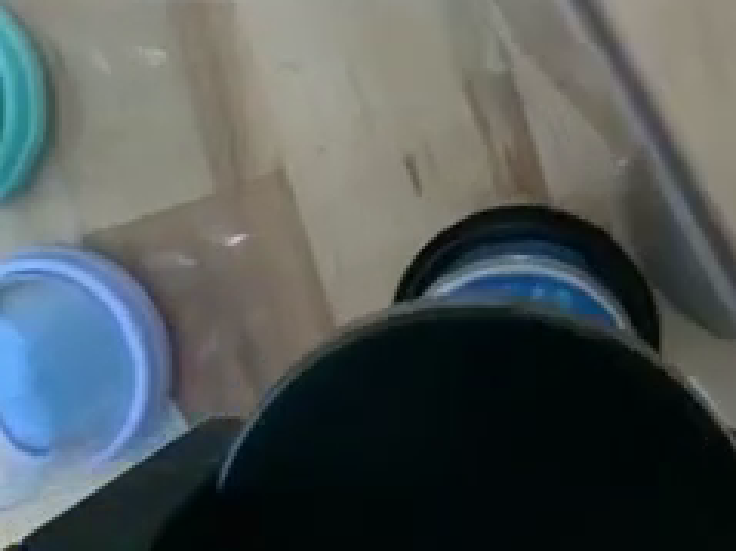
What depth would a depth sensor at the camera report for the surface at (444, 192)? Depth: 18.2 cm.
Which one is closer up, the surface at (63, 377) or the surface at (130, 503)? The surface at (130, 503) is nearer.
how far the surface at (444, 192) from the surface at (281, 112) About 3.4 cm, straight-line.
Give me the range from the camera to the surface at (525, 454). 8.1 cm.
Does the surface at (260, 155) fall at a range of less than 8.6 cm from the camera? No
How far is the surface at (312, 78) from where the picture was taken? The depth is 18.4 cm.
Is distance camera to the surface at (281, 112) smaller than 40 cm? Yes
